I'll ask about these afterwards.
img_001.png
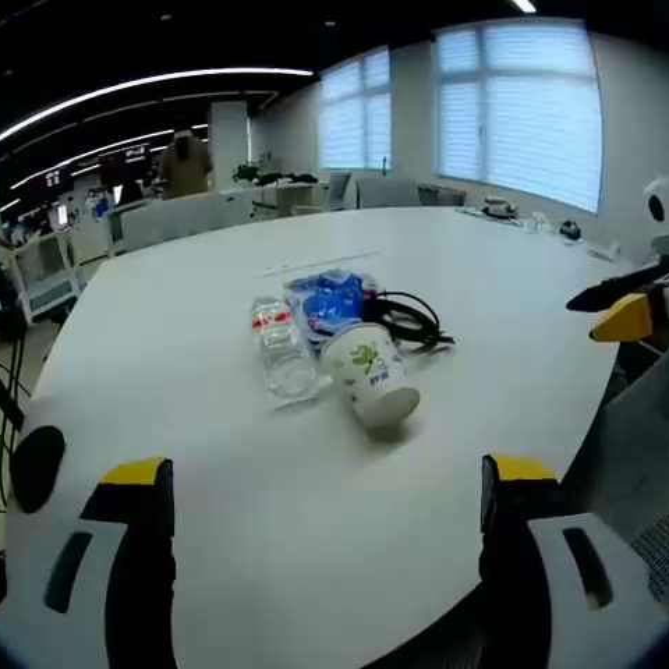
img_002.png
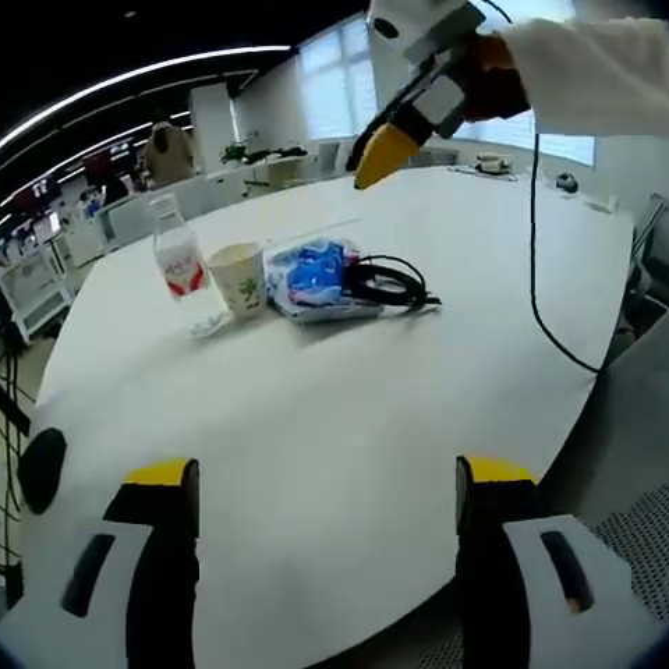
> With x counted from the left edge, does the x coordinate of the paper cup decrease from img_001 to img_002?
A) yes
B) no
A
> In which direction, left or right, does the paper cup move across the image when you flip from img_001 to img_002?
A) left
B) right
A
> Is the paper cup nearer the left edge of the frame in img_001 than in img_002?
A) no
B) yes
A
